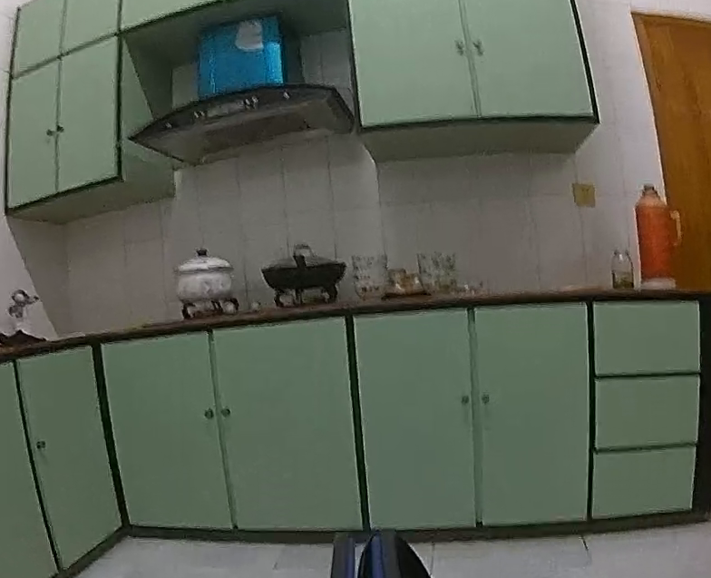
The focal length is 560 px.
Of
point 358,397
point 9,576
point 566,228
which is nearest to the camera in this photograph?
point 9,576

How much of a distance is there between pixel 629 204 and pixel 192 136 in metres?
1.729

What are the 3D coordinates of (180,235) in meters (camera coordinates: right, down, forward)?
(-0.774, -0.258, 2.396)

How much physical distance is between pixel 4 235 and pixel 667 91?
9.459 ft

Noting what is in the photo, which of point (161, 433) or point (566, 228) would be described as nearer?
point (161, 433)

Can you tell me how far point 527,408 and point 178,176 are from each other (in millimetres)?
1767

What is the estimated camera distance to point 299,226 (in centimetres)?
229.8

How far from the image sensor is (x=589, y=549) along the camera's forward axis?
4.823 ft

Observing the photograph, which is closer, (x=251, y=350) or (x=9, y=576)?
(x=9, y=576)

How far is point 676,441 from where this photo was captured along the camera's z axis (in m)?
1.510

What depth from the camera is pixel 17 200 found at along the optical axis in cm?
206.8

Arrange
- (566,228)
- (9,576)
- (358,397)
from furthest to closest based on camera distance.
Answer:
(566,228) → (358,397) → (9,576)

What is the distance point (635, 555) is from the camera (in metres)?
1.371

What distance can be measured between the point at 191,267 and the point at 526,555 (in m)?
1.536

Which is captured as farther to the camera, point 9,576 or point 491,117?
point 491,117

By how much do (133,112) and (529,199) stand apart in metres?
1.620

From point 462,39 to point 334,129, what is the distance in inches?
26.55

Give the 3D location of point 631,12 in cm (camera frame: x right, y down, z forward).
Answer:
(118.9, -130.1, 204.9)

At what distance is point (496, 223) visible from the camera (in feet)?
7.084

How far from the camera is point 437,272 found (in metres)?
1.762

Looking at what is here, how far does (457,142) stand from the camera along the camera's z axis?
1990 mm

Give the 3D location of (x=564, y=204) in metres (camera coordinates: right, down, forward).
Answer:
(0.827, -0.364, 2.115)

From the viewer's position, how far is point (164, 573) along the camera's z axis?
1544 millimetres
